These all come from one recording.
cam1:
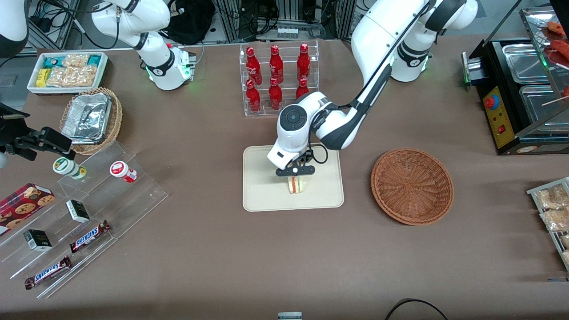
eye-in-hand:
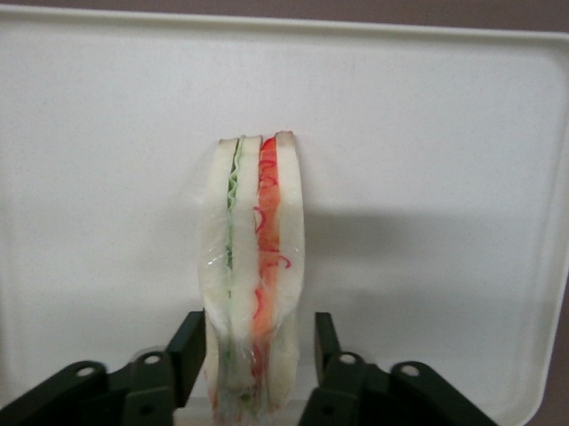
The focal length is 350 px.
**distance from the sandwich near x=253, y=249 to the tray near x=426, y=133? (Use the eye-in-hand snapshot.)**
approx 135 mm

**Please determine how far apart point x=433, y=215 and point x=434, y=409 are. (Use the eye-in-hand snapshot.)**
Around 153 mm, point to point.

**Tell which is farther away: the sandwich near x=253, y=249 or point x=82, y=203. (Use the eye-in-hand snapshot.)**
Point x=82, y=203 is more distant.

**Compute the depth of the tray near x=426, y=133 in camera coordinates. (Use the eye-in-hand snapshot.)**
Somewhere near 213 mm.

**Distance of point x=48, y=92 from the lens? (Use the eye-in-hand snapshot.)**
Around 204 mm.

